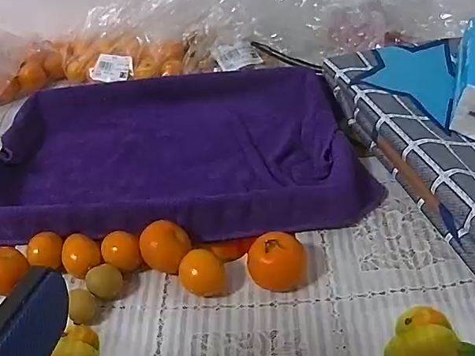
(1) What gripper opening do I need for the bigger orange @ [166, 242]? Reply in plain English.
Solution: Somewhere near 0.035 m.
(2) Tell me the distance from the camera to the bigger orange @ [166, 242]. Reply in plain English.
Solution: That's 0.341 m.
